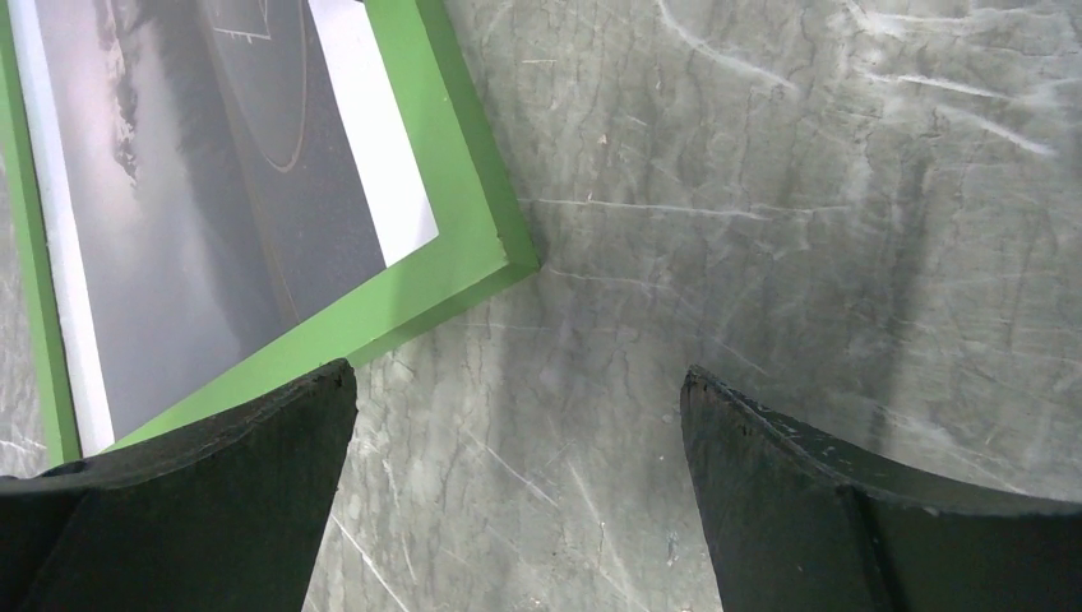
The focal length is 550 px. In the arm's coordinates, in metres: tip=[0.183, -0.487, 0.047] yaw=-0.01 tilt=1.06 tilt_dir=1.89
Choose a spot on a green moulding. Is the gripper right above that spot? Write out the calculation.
Green moulding: at (479, 258)
Where the gripper would land: (565, 371)
Offset right in the image ≈ -0.020 m
Offset up in the image ≈ 0.035 m
Image right, in the arm's axes = (cos(yaw), sin(yaw)) = (cos(-0.01), sin(-0.01)) = (1.000, -0.010)
Image up, in the arm's axes = (-sin(yaw), cos(yaw)) = (0.010, 1.000)
Move = offset right × image right + offset up × image up = -0.020 × (1.000, -0.010) + 0.035 × (0.010, 1.000) = (-0.020, 0.035) m
Target = tip + move = (0.183, -0.487) + (-0.020, 0.035) = (0.163, -0.452) m
Distance to move = √((-0.020)² + 0.035²) = 0.040 m
Lined up (within 0.02 m)? 0.040 ≥ 0.02, so no
